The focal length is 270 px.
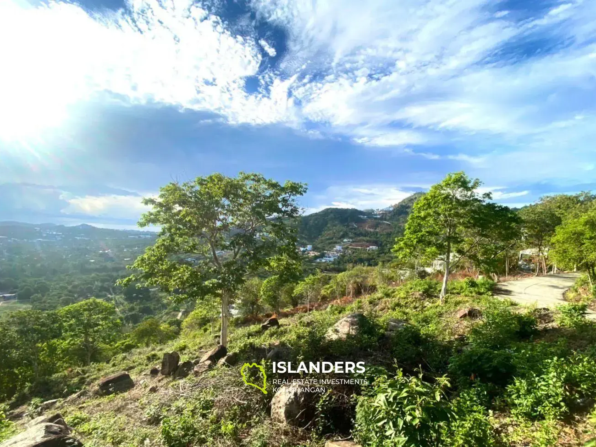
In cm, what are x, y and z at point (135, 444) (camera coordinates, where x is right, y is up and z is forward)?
(-297, -405, 494)

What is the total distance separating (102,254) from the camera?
7898 cm

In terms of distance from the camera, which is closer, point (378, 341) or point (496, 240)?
point (378, 341)

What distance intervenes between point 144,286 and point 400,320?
999 cm

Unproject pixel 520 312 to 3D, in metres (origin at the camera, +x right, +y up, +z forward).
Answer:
(8.16, -3.28, 9.77)

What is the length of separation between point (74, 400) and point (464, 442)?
12.8 metres

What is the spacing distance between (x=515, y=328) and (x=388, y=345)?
3340 mm

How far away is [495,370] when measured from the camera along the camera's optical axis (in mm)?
5167

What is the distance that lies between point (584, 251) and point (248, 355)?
51.1 feet

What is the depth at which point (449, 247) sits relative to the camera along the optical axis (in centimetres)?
1300

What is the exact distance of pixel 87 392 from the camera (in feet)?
33.8

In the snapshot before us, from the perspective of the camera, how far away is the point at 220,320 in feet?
86.1

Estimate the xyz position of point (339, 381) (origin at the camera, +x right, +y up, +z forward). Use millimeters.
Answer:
(876, -3345, 5666)

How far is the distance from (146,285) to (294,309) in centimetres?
1781

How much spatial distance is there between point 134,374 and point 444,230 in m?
15.7

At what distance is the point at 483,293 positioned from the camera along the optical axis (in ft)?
48.2

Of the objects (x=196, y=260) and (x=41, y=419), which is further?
(x=196, y=260)

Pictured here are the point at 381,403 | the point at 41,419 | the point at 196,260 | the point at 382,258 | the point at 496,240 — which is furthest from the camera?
the point at 382,258

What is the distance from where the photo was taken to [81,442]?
5365 millimetres

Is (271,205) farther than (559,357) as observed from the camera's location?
Yes

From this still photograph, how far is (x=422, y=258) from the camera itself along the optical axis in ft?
46.6

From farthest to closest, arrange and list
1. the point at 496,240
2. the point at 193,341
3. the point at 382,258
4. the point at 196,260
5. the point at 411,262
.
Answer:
the point at 382,258 → the point at 411,262 → the point at 193,341 → the point at 496,240 → the point at 196,260

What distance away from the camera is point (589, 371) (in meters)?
3.77
